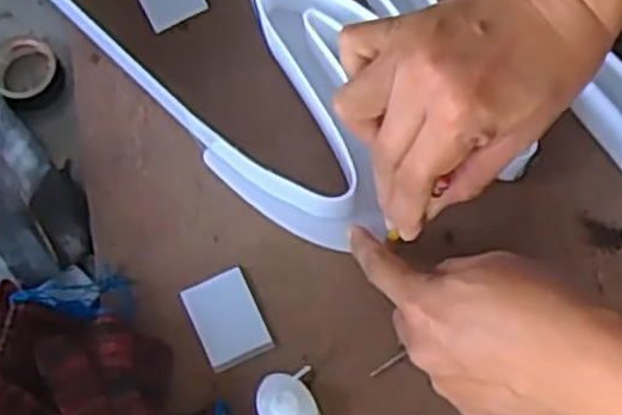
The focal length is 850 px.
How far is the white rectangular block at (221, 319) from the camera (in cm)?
51.0
